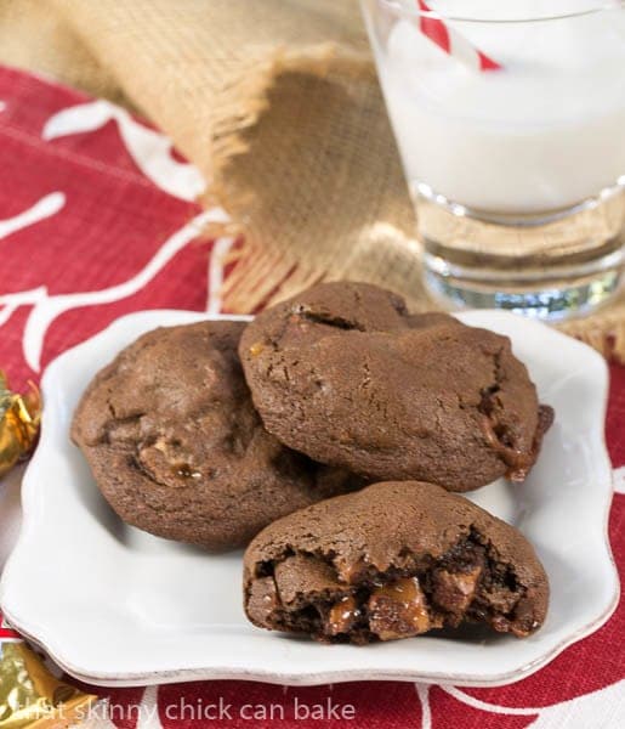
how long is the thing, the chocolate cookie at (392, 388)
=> 2.9 inches
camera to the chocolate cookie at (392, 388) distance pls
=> 16.2 inches
